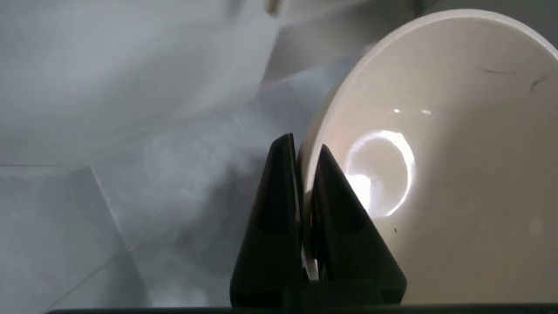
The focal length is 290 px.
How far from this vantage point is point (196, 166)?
0.754 meters

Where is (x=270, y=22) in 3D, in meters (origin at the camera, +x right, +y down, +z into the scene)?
(-0.007, -0.144, 0.296)

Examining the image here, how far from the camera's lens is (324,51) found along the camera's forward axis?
0.691 m

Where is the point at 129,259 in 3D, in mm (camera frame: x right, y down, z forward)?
(-372, 249, 708)

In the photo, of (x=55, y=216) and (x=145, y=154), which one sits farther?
(x=145, y=154)

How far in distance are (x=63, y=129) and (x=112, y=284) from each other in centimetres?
43.6

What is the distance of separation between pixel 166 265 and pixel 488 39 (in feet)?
2.600

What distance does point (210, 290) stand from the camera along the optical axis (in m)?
0.760

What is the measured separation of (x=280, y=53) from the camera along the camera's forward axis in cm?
66.8

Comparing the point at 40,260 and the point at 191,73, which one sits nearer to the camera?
the point at 191,73

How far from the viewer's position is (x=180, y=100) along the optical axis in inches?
16.10

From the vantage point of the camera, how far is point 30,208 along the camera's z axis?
47.5 centimetres

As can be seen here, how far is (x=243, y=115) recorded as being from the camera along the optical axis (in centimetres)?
77.9

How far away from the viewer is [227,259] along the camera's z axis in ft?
2.534

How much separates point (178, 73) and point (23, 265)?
401mm

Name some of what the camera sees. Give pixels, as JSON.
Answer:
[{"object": "bowl", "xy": [437, 157]}]

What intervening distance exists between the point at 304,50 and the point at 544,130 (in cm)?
60.6

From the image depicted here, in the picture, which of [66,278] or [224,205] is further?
[224,205]
